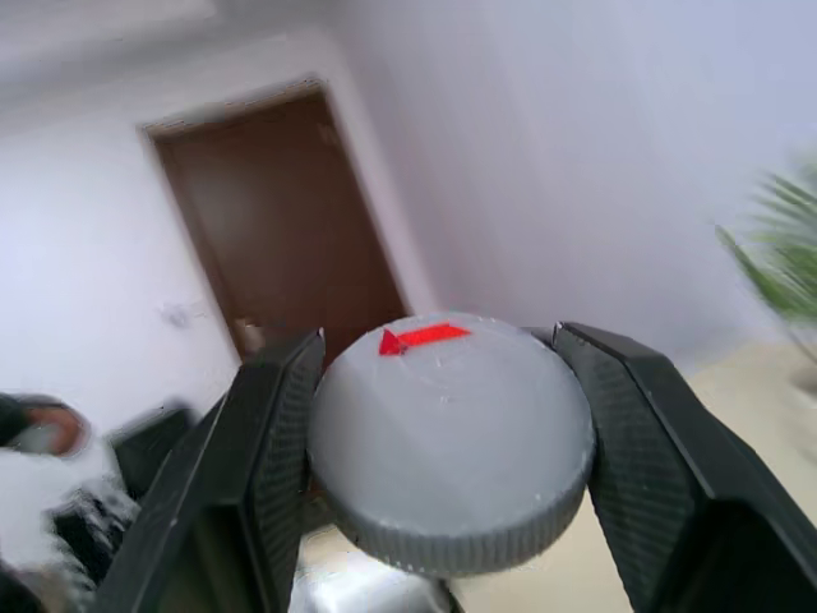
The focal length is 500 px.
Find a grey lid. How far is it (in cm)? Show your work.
Position in the image: (452, 446)
Edge pixels: (309, 445), (592, 445)
Span in the image = 592 - 309 = 283 px
True span ≈ 4.6 cm
Depth = focal length · true span / span in the image = 500 · 4.6 / 283 = 8.1 cm
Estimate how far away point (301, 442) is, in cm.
8.1
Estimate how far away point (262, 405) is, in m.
0.069
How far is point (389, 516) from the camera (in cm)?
7.1
